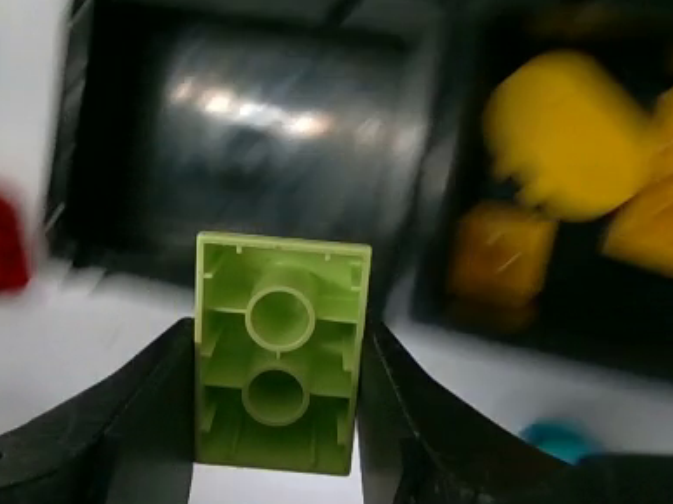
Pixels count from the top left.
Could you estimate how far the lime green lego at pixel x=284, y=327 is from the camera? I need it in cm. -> Roughly 13.7 cm from the viewpoint.
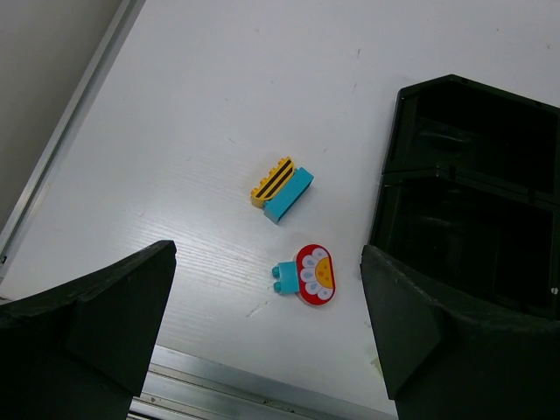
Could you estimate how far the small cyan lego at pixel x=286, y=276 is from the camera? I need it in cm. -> Roughly 35.7 cm from the viewpoint.
